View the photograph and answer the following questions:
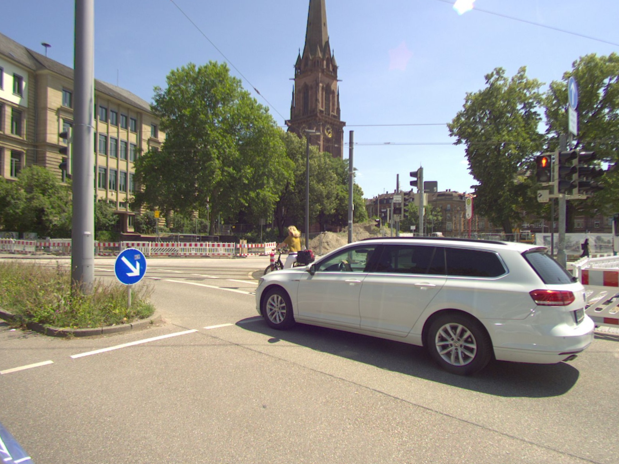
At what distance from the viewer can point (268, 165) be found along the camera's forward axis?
1827 inches

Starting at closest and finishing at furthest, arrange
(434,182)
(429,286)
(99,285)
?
(429,286)
(99,285)
(434,182)

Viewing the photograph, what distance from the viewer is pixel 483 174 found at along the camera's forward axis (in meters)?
43.9

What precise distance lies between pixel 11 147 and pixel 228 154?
23424 mm

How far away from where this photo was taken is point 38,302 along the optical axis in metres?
6.99

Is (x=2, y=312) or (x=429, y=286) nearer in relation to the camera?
(x=429, y=286)

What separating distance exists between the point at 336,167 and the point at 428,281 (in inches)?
3013

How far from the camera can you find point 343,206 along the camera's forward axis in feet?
253

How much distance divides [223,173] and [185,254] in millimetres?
13425

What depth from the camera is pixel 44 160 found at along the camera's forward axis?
4339 centimetres

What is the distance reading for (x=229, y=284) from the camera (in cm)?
1264

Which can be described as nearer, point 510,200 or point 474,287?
point 474,287

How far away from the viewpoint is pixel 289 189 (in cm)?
4642

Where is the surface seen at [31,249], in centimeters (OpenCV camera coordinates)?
(-2140, 131, 2967)

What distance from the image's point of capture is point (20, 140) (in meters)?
42.2

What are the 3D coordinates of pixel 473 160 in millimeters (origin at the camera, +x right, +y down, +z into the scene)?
(18657, -7927, 44869)

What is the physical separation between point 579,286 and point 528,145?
141ft

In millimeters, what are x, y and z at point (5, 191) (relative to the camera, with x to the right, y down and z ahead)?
(-29392, -3821, 37132)

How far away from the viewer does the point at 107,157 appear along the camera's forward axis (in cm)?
5219

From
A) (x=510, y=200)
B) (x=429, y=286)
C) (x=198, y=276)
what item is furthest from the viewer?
(x=510, y=200)

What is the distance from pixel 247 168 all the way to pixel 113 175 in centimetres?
1967

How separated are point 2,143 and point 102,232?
1540 cm

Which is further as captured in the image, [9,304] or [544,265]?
[9,304]
